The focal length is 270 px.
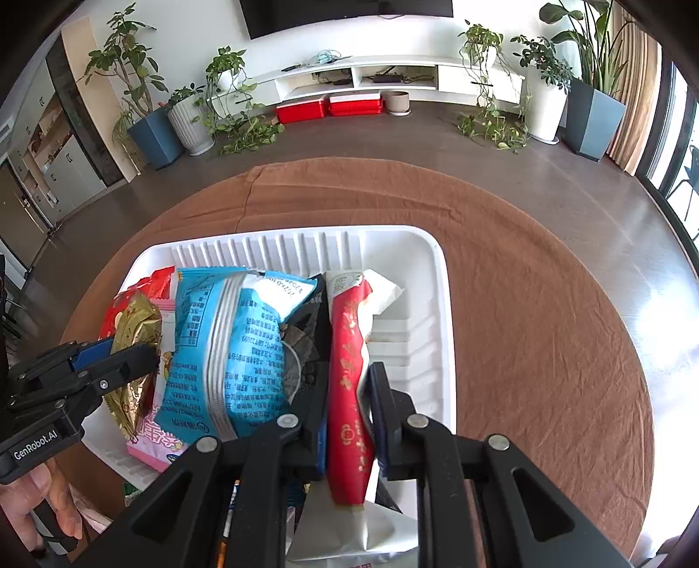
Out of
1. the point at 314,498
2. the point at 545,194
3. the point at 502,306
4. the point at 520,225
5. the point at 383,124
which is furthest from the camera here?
the point at 383,124

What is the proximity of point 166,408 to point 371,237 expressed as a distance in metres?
0.151

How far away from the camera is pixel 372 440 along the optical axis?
8.3 cm

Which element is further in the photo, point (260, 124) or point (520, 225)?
point (260, 124)

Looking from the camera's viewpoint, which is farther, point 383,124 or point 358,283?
point 383,124

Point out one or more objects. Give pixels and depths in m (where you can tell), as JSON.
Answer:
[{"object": "dark packet", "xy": [306, 332]}, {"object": "blue packet", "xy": [227, 345], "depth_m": 0.089}, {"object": "long red-and-white packet", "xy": [350, 393], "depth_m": 0.090}, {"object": "tray", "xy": [444, 306], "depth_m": 0.132}, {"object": "brown cloth", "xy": [546, 328], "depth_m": 0.145}, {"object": "gold packet", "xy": [136, 323], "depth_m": 0.126}]

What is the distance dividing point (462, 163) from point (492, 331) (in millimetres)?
1185

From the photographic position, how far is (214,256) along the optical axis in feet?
0.655

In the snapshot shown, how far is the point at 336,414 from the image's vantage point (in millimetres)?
86

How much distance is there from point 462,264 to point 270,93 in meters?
1.758

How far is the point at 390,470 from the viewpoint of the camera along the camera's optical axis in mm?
67

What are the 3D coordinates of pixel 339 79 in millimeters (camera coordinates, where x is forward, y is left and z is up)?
(1321, 73, 1484)

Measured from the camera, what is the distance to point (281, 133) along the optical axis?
1459mm

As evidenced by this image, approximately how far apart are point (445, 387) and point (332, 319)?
58mm

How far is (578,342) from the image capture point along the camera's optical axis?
0.135 m

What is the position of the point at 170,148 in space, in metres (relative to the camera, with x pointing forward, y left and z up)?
(1.516, 1.447, 1.237)

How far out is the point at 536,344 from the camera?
141 mm

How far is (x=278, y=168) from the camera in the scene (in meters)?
0.284
